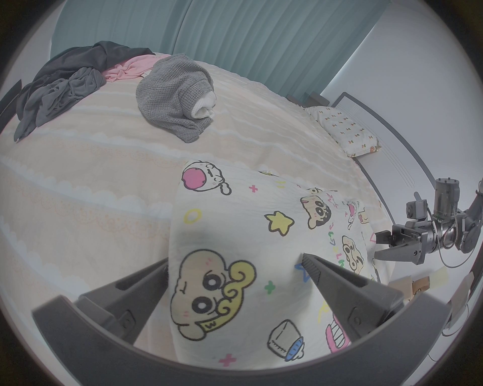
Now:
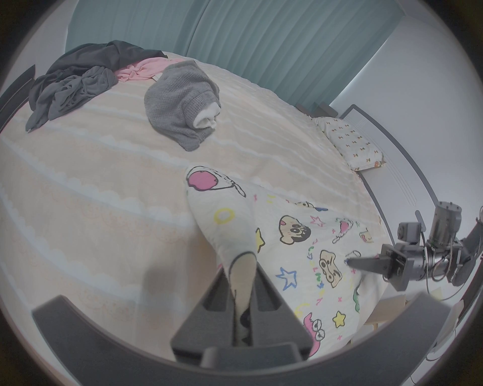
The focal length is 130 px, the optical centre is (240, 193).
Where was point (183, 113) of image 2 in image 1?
[179, 103]
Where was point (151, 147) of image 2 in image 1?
[147, 140]
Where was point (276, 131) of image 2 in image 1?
[273, 121]
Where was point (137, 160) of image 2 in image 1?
[133, 155]
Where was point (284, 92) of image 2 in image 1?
[274, 85]
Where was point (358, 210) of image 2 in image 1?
[360, 195]
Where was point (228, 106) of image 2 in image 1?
[223, 99]
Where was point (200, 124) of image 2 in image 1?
[198, 114]
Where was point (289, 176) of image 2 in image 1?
[293, 163]
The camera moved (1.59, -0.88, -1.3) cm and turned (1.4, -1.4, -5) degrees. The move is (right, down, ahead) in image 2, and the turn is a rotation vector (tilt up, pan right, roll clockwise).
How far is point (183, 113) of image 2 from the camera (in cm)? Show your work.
In image 1: (179, 103)
Lens distortion: too large to triangulate
Depth by eye ≈ 16.1 cm
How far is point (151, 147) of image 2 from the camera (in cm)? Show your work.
In image 1: (147, 140)
Lens distortion: too large to triangulate
Depth by eye ≈ 15.4 cm
